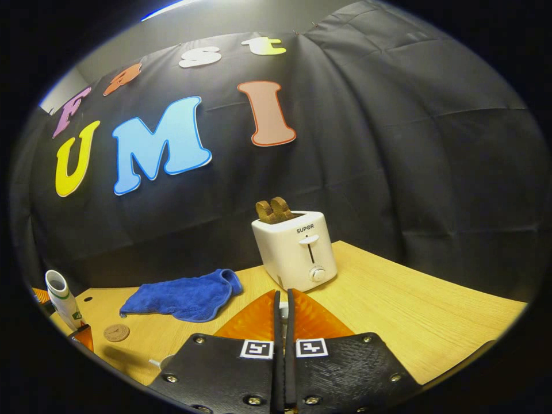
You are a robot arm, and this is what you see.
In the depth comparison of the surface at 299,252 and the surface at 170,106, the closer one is the surface at 299,252.
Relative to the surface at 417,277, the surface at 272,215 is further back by 16.5 cm.
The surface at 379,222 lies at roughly 52.4 cm from the camera.
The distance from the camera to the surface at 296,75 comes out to 59.4 cm.
